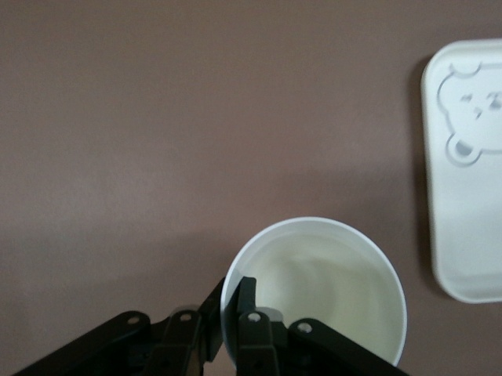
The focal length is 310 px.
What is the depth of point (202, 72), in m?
0.265
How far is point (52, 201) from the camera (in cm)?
26.2
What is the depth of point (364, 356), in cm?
9.5
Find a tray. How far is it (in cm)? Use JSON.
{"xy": [471, 196], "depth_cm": 26.6}
